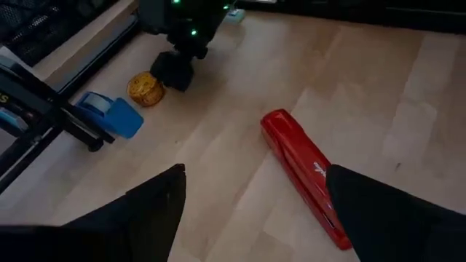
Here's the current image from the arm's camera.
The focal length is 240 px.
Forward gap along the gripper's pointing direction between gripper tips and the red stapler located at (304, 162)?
14.4 cm
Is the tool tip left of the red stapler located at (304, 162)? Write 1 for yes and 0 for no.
1
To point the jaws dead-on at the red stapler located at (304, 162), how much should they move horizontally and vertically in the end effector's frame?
6.9 cm to the right / 6.7 cm down
